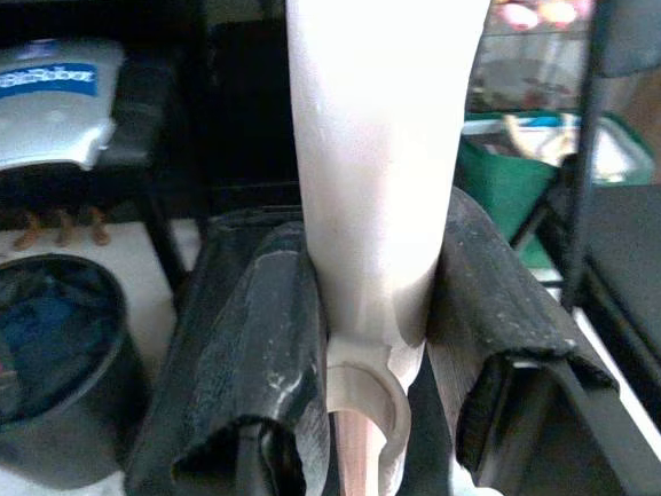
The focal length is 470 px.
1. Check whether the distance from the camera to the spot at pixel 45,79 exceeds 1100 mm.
nope
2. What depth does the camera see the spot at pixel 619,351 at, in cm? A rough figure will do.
The camera sees the spot at pixel 619,351 at a depth of 51 cm.
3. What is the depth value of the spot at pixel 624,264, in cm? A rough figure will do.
Relative to the camera, the spot at pixel 624,264 sits at a depth of 56 cm.
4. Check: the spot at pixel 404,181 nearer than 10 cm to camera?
yep
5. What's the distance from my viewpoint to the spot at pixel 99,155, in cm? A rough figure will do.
In camera coordinates, the spot at pixel 99,155 has a depth of 57 cm.
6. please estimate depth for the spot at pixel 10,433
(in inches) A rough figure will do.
In this image, the depth of the spot at pixel 10,433 is roughly 22 in.
